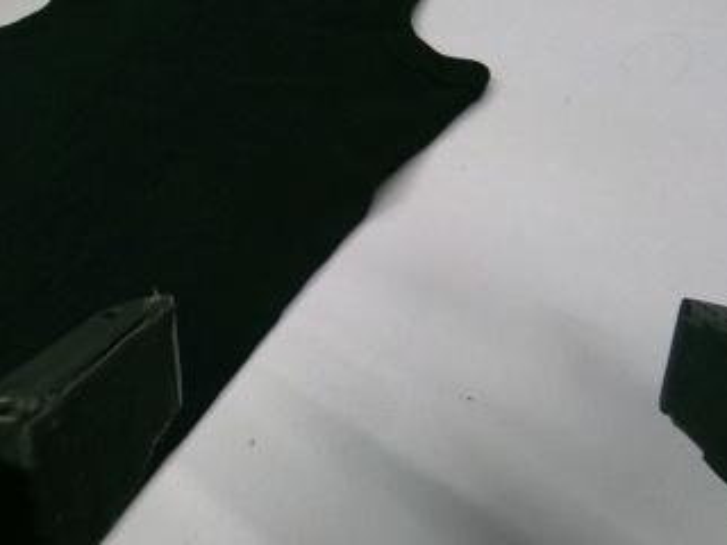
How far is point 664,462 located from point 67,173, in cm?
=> 27.4 centimetres
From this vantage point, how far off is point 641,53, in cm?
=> 23.1 centimetres
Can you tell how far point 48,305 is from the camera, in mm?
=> 195 millimetres
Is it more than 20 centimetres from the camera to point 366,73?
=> Yes
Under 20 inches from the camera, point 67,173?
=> Yes
